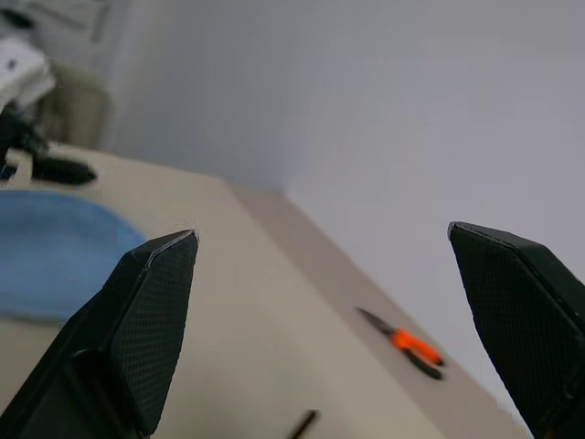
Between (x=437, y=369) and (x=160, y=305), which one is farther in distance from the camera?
(x=437, y=369)

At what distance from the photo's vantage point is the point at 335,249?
78.5 cm

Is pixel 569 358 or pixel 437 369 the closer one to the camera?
pixel 569 358

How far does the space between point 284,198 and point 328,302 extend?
1.184 feet

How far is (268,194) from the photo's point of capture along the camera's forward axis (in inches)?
34.85

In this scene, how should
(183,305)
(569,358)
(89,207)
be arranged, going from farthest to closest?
(89,207)
(183,305)
(569,358)

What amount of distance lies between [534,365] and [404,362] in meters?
0.514

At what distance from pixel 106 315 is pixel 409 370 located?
537 mm

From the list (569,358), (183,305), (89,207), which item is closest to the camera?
(569,358)

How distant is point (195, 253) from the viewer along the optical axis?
10.0 centimetres

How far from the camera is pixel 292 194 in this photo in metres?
0.868

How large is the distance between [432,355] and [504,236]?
0.559 meters

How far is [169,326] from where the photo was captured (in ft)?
0.257

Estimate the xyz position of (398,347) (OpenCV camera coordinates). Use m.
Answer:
(0.172, 0.200, 0.559)

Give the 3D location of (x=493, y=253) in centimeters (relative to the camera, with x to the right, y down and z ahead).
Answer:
(4.5, 0.8, 7.9)

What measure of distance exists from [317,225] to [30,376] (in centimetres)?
77.8

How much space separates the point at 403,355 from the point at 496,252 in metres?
0.527

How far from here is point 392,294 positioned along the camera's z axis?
27.57 inches

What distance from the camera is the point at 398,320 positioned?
0.642 meters

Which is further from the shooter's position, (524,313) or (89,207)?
(89,207)

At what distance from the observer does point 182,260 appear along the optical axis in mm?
87

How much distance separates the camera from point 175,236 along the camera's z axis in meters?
0.088

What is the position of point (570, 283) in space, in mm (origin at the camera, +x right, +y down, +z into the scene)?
(51, 12, 64)
